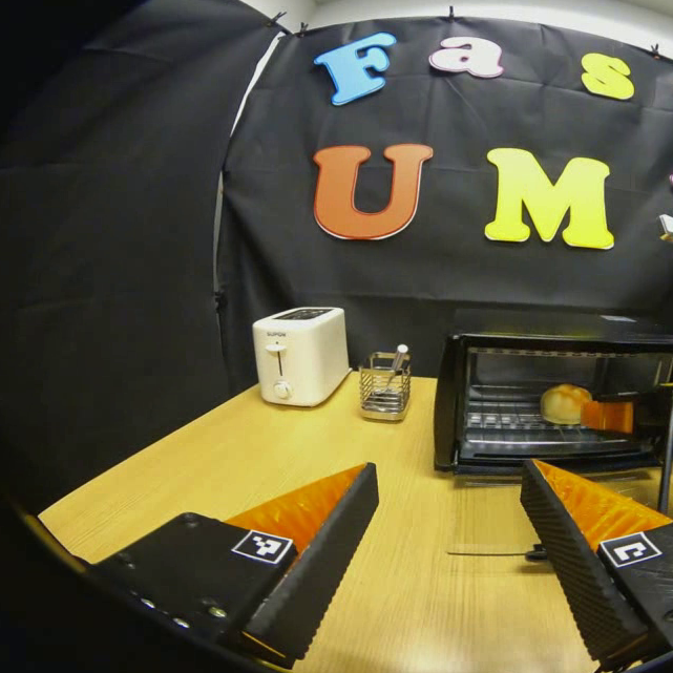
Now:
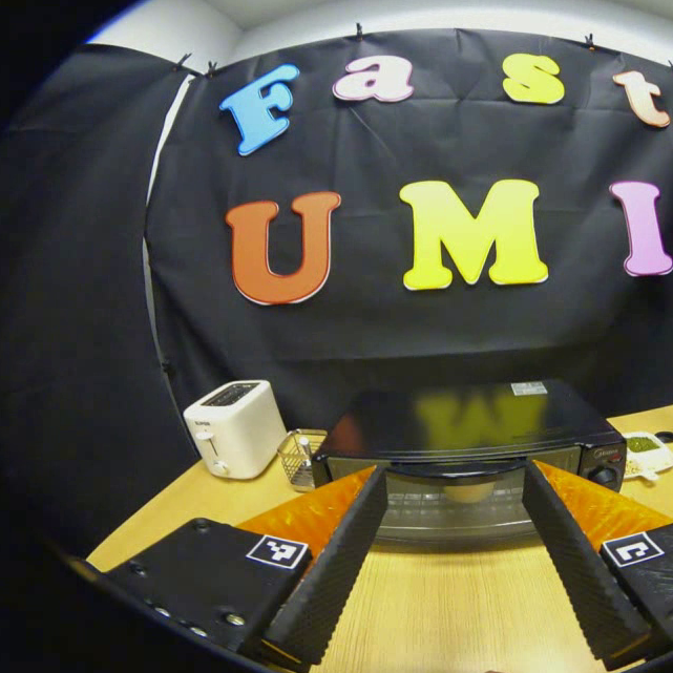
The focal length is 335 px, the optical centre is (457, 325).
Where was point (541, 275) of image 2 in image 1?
[608, 243]
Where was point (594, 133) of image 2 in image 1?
[658, 130]
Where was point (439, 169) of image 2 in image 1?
[523, 140]
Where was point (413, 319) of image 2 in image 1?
[487, 269]
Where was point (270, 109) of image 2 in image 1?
[366, 69]
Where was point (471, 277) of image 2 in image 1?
[547, 236]
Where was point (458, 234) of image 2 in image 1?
[537, 197]
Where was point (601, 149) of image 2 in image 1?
[663, 144]
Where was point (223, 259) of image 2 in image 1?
[305, 194]
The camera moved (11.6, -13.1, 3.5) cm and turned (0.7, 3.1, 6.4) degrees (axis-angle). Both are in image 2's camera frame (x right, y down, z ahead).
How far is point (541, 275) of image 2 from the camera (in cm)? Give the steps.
Same point in image 1: (608, 243)
Lens distortion: too large to triangulate
Estimated depth ~ 74.5 cm
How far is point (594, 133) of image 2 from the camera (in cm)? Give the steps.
Same point in image 1: (658, 130)
Lens distortion: too large to triangulate
Estimated depth ~ 68.4 cm
